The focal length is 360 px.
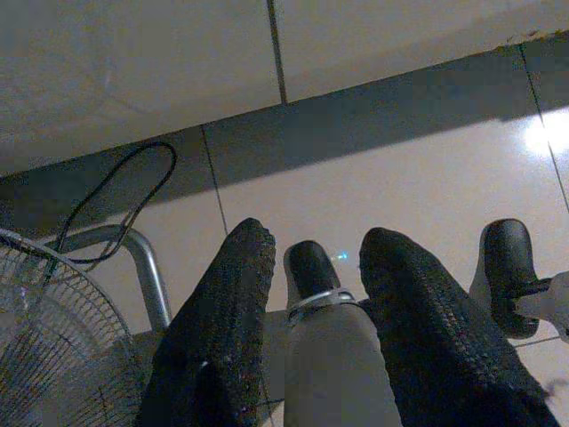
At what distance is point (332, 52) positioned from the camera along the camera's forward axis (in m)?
0.406

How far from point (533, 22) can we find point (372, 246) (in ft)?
1.871

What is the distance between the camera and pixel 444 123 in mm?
607

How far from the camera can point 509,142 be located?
603 millimetres

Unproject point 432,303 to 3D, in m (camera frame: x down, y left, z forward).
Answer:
(0.016, -0.028, 0.067)

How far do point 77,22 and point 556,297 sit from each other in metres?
0.634

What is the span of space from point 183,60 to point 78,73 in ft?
0.302

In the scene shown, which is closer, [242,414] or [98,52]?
[242,414]

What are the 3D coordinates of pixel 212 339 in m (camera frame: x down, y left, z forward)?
(0.021, 0.012, 0.062)

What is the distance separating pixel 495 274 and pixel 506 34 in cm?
36.4

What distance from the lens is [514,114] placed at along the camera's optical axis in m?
0.605

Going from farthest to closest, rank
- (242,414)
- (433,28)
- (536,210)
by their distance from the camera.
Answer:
(536,210) → (433,28) → (242,414)

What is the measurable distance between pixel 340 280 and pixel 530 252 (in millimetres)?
316

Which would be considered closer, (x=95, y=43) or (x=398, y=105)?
(x=95, y=43)

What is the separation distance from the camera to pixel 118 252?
1.997 feet

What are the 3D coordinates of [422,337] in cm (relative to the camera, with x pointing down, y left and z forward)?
(2.2, -2.6, 6.6)

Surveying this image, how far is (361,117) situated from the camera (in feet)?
2.004

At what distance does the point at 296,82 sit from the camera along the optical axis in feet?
1.521

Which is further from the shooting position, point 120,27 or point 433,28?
point 433,28

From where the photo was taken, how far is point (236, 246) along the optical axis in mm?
84

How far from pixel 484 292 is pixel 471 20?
41.6 cm

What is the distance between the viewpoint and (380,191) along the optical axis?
609 millimetres

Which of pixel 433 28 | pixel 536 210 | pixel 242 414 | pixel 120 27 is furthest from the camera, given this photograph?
pixel 536 210
